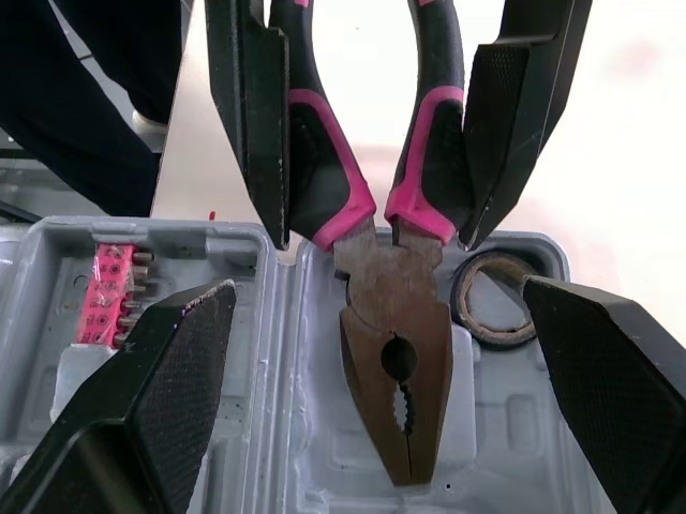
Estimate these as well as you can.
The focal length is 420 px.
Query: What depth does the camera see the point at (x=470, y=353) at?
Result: Approx. 17.6cm
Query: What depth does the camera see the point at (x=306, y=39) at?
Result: Approx. 11.3cm
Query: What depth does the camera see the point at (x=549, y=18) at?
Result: Approx. 8.4cm
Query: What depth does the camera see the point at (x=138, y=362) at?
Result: Approx. 6.1cm
